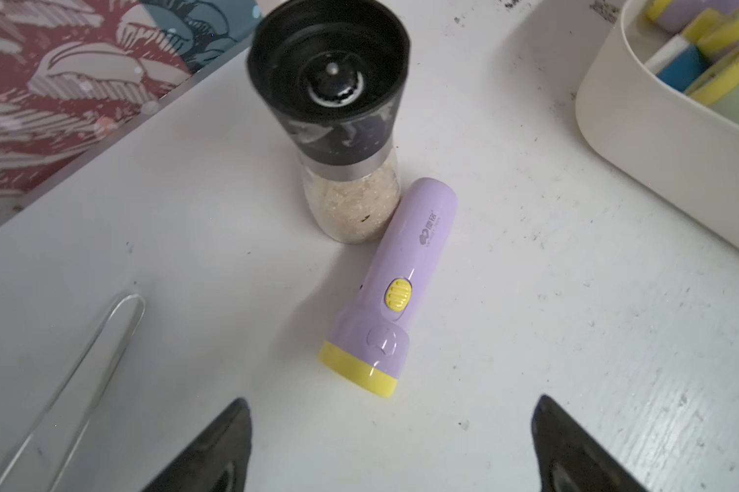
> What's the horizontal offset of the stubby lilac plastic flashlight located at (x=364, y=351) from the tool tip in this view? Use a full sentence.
Laterally, the stubby lilac plastic flashlight located at (x=364, y=351) lies away from the gripper tips by 1.3 centimetres left.
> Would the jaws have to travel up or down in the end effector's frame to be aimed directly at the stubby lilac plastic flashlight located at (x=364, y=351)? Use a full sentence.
In the gripper's own frame, the vertical direction toward the stubby lilac plastic flashlight located at (x=364, y=351) is down.
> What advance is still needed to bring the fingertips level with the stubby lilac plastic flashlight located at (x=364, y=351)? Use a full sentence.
Along where the gripper points, the separation between its tips and the stubby lilac plastic flashlight located at (x=364, y=351) is 5.8 centimetres.
